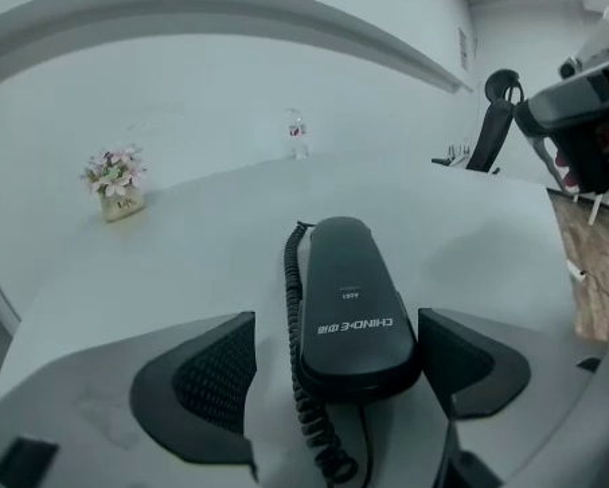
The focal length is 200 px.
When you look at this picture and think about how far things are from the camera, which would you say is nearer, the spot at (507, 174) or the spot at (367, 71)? the spot at (367, 71)
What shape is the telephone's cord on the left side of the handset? Coiled, like a spiral
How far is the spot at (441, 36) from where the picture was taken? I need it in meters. 1.025m
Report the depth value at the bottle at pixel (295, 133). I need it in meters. 0.756m
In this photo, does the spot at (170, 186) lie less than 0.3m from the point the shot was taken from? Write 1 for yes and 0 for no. 0
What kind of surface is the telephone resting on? The telephone is resting on a smooth white tabletop.
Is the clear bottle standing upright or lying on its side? The clear bottle is standing upright.
